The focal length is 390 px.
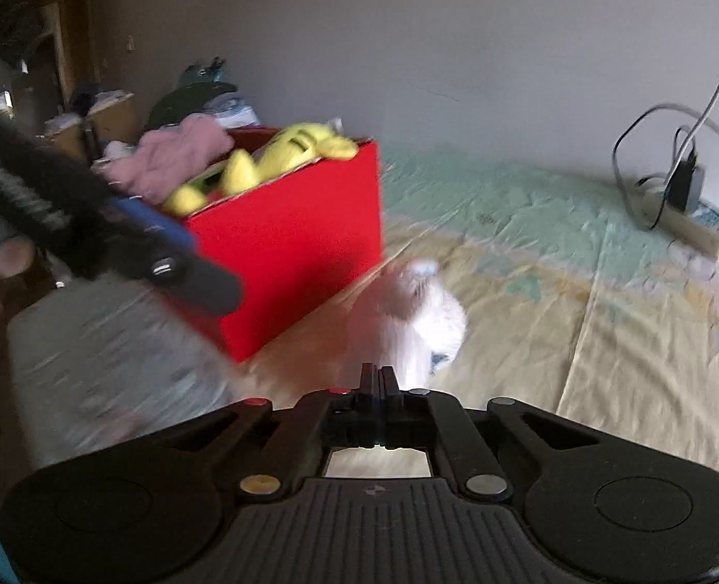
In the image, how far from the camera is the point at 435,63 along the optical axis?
0.61 meters

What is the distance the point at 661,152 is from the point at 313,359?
584 mm

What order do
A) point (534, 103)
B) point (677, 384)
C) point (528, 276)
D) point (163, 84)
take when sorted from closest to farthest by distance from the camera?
point (677, 384) < point (528, 276) < point (534, 103) < point (163, 84)

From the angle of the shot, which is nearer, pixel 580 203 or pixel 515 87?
pixel 580 203

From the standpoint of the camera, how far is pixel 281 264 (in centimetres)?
28.6

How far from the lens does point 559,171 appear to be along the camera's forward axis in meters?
0.57

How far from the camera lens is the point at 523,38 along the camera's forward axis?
1.581ft

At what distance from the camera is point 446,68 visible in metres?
0.60

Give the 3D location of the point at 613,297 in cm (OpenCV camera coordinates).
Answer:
(24.3, 0.7, 31.3)

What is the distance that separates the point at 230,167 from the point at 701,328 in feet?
1.40

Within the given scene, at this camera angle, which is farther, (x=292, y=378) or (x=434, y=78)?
(x=434, y=78)

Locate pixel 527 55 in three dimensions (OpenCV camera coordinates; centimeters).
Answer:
(27.0, -38.3, 49.7)

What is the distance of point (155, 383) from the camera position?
27.6 centimetres

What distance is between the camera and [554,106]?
51.9 centimetres

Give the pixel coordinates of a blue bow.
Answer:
(437, 359)

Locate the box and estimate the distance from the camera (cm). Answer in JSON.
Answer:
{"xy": [294, 232], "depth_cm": 28.5}

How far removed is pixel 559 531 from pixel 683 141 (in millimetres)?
639

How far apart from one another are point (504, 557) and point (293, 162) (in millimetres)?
283

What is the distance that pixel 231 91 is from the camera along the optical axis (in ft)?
2.79
